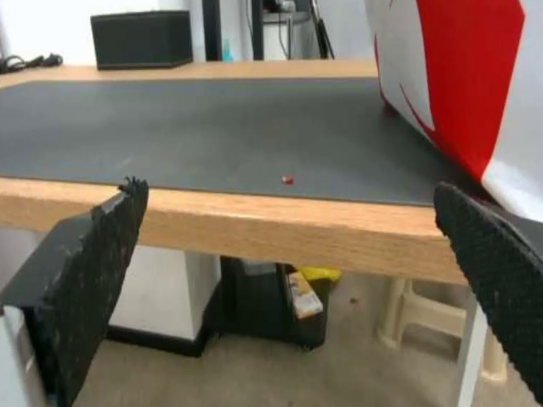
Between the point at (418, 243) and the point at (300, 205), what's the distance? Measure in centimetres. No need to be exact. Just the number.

7

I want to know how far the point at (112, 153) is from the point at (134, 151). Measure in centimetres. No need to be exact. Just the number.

2

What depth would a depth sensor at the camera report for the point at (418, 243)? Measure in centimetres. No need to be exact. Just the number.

20

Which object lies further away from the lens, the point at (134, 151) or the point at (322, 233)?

point at (134, 151)

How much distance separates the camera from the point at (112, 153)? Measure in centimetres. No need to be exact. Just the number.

33

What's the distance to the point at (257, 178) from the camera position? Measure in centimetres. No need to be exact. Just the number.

26

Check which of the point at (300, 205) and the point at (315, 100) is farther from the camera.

point at (315, 100)

